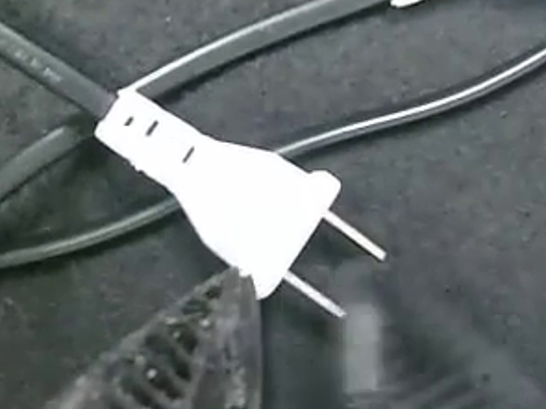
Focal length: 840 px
[INFO] the point at (463, 285) camera distance: 0.157 metres
[INFO] the point at (417, 226) distance from the point at (219, 63): 0.047 metres
[INFO] the point at (219, 63) depth from viewpoint: 0.149 metres
[INFO] measured distance the point at (198, 24) to the point at (404, 271): 0.059 metres
[INFO] the point at (417, 226) camera range: 0.155 metres
